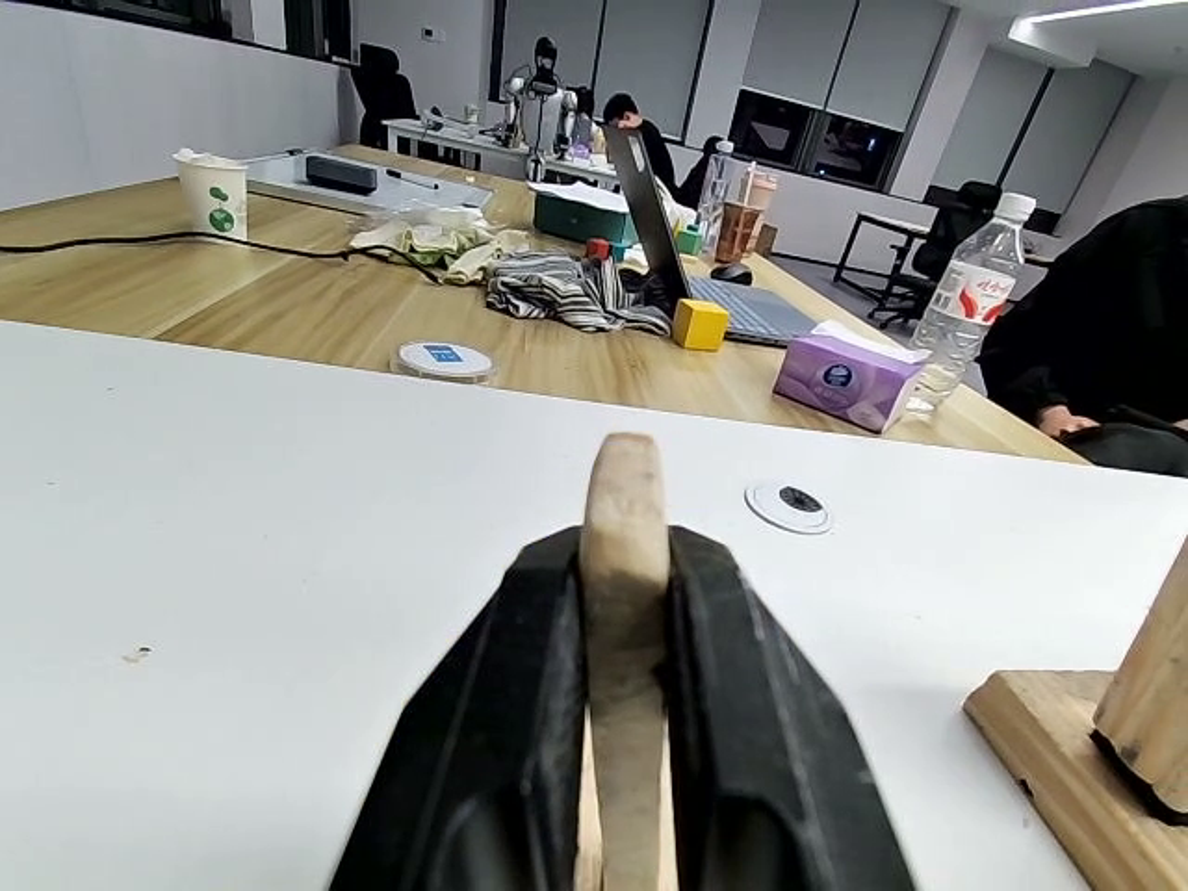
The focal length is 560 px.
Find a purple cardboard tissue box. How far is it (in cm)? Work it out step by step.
Position in the image: (839, 372)
Opposite edges: (786, 352), (907, 395)
Size in the image = sqrt((907 - 786)^2 + (395 - 352)^2) = 128 px
Physical size: about 11.8 cm
Distance from the camera = focal length * physical size / size in the image = 560 * 11.8 / 128 = 51.6 cm
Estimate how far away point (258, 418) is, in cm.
32.3
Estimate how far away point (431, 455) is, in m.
0.327
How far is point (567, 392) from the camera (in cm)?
47.5
